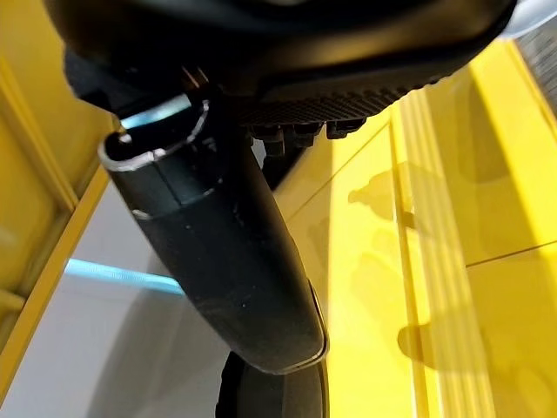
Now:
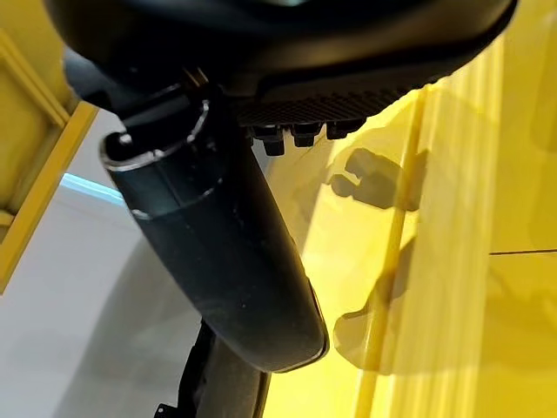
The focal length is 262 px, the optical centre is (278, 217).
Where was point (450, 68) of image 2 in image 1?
on the gripper
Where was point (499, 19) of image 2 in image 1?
on the gripper
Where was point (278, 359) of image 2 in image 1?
on the gripper
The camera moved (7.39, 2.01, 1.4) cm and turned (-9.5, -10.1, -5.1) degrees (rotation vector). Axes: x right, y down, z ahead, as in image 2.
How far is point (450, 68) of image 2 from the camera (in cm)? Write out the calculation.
In image 1: it moves with the camera, so can't triangulate
Depth by eye ≈ 5.3 cm
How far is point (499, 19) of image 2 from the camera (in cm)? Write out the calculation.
In image 1: it moves with the camera, so can't triangulate
Depth by eye ≈ 4.7 cm
